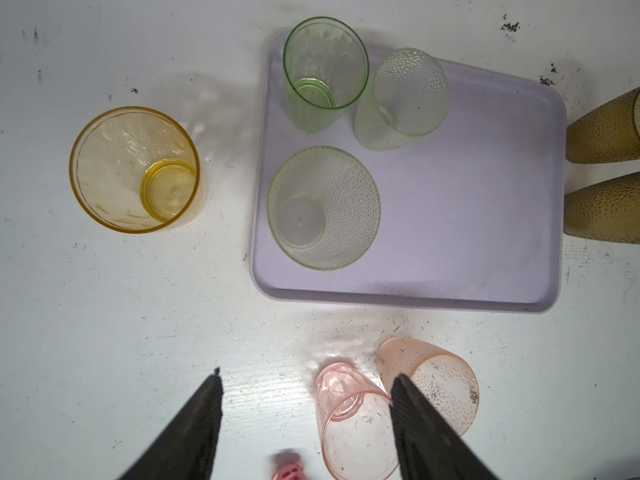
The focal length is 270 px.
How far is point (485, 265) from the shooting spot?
0.343 meters

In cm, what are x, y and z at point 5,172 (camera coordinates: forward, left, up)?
(23.4, 29.4, 5.9)

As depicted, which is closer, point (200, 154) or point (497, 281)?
point (200, 154)

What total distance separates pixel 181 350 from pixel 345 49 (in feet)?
1.018

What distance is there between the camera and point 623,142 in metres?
0.308

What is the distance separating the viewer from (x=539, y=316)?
1.191 feet

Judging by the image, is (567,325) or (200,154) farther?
(567,325)

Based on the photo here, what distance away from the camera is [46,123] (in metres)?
0.242

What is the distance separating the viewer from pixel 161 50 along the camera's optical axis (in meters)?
0.266

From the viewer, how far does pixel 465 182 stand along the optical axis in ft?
1.109

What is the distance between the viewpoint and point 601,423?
15.06 inches

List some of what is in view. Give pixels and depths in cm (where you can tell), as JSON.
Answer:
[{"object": "amber glass", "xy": [135, 168]}, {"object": "green glass", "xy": [324, 75]}, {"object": "tray", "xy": [463, 232], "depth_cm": 33.7}, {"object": "frosted glass", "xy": [403, 97]}, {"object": "bench", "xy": [47, 311], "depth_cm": 24.2}, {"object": "pink glasses", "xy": [355, 419]}]

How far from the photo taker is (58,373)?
0.243 metres

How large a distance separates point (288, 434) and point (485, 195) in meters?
0.346

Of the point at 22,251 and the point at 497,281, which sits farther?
the point at 497,281

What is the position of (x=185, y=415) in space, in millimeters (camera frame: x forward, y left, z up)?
(73, 37, -45)

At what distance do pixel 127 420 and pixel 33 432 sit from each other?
0.260ft

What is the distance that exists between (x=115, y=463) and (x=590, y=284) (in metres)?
0.590
